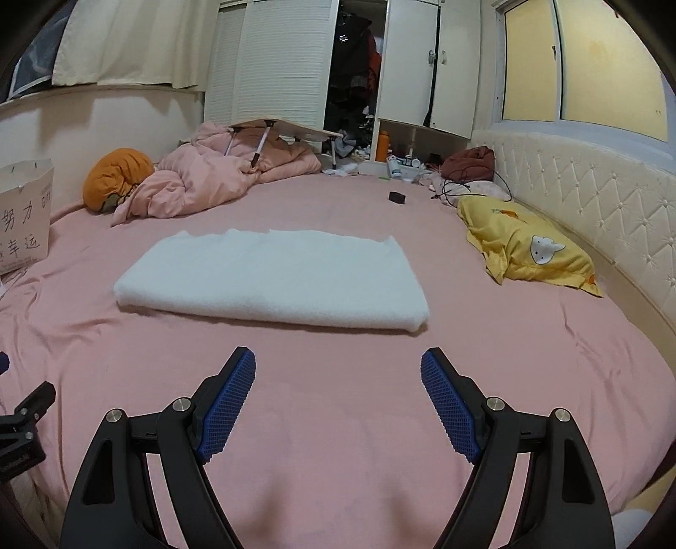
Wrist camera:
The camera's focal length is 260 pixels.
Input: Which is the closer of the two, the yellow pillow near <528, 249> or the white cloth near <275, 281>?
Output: The white cloth.
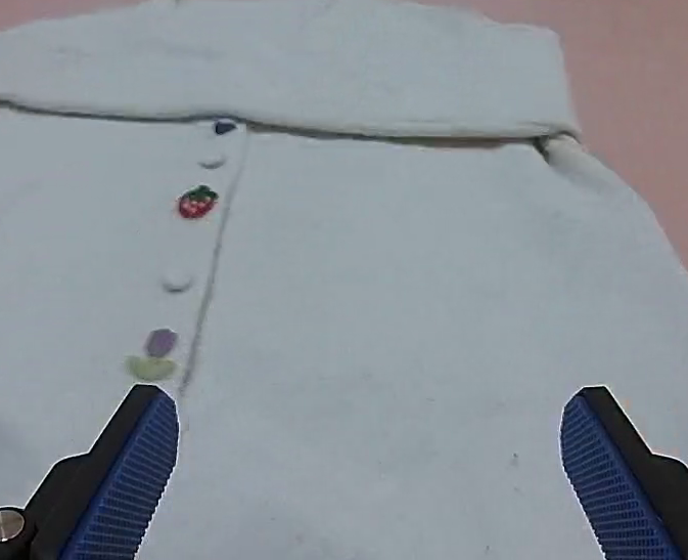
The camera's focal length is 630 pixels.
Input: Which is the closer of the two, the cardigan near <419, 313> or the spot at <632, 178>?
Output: The cardigan near <419, 313>.
